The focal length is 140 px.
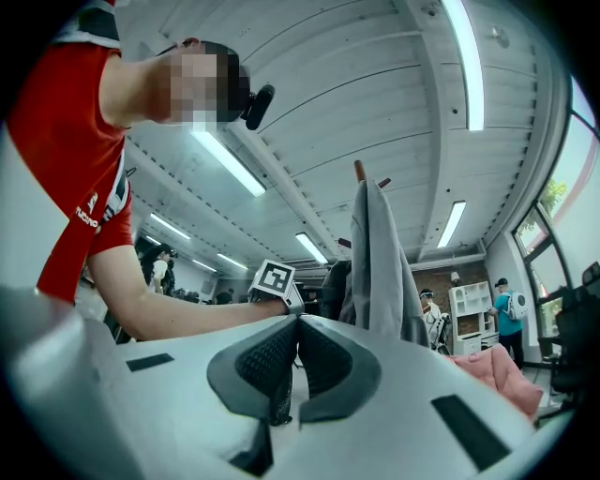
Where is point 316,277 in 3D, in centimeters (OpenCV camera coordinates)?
(52.0, 130.7, 466.1)

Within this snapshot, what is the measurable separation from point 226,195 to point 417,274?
205.24 inches

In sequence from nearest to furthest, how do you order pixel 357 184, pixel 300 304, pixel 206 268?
pixel 300 304 < pixel 357 184 < pixel 206 268

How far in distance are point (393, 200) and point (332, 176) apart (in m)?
1.154

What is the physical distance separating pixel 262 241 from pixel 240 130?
299.2 cm

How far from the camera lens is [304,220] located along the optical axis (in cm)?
299.1

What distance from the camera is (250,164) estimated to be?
2.036 metres

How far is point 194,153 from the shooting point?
188.2 cm

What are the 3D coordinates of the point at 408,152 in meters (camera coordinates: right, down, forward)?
(1.432, -1.149, 1.450)

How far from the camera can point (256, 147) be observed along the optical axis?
1.616m

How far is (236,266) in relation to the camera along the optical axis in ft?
16.979

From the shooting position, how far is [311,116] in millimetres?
1372

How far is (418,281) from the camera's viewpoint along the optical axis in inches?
123.17

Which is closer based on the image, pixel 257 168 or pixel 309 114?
pixel 309 114

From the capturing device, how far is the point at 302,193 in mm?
2398

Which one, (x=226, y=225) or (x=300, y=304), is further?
(x=226, y=225)

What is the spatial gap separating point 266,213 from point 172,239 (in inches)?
174.57
